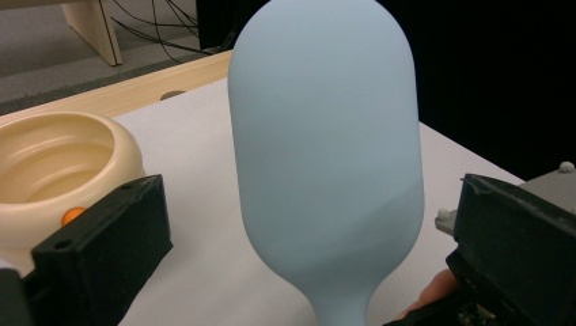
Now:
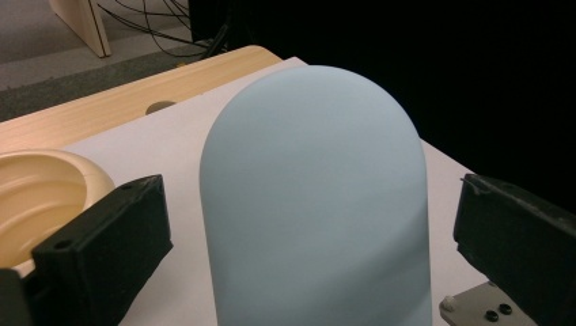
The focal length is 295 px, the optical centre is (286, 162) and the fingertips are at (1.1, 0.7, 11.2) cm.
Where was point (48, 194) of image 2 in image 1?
[78, 158]
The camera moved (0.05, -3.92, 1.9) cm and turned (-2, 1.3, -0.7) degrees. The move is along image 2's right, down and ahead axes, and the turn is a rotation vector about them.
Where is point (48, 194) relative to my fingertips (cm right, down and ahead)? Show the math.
Match in image 1: (78, 158)
Lens distortion: small
Without the rotation = (78, 158) rotated by (2, -1.3, 0.7) degrees = (68, 145)
Shift in y = 145 - 194 = -49 px
Pixels from centre = 145 - 162 = -17 px
Depth = (focal length * move down - pixels from centre * move ahead) / shift = (295 * (-3.92) - (-17) * 1.9) / (-49) = (-1156.4 - (-32.3)) / (-49) = -1124.1 / (-49) = 22.9 cm
Right of the camera: about -18.7 cm
Down from the camera: about 2.6 cm
From the fingertips = (right, down, depth) - fingertips = (-18.7, 2.6, 22.9) - (1.1, 0.7, 11.2) = (-19.8, 1.9, 11.7) cm
Between the fingers? no
